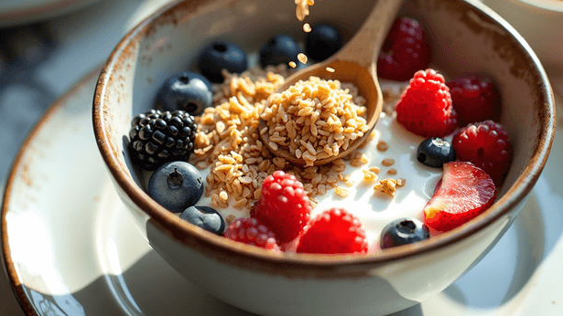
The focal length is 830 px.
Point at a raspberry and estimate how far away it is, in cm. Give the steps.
Position in the image: (283, 205)
Edge pixels: (276, 171), (288, 241)
Size in pixels = sqrt((288 - 276)**2 + (241 - 171)**2) = 71 px
Actual size ~ 2.1 cm
Distance from the camera = focal length * actual size / size in pixels = 830 * 2.1 / 71 = 24.5 cm
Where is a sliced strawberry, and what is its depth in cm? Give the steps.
Position in the image: (459, 196)
Edge pixels: (428, 226), (483, 171)
Size in pixels = sqrt((483 - 428)**2 + (226 - 171)**2) = 78 px
Actual size ~ 2.3 cm
Distance from the camera = focal length * actual size / size in pixels = 830 * 2.3 / 78 = 24.5 cm
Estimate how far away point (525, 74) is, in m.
0.266
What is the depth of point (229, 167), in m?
0.257
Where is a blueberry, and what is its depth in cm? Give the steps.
Position in the image: (186, 93)
Edge pixels: (156, 94), (211, 92)
Size in pixels = sqrt((211 - 156)**2 + (94 - 92)**2) = 55 px
Actual size ~ 1.9 cm
Distance from the camera = focal length * actual size / size in pixels = 830 * 1.9 / 55 = 28.7 cm
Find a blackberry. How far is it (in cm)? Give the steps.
Position in the image: (161, 138)
Edge pixels: (129, 150), (196, 124)
Size in pixels = sqrt((196 - 129)**2 + (150 - 124)**2) = 72 px
Actual size ~ 2.3 cm
Distance from the camera = focal length * actual size / size in pixels = 830 * 2.3 / 72 = 26.5 cm
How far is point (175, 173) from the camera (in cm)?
25.2
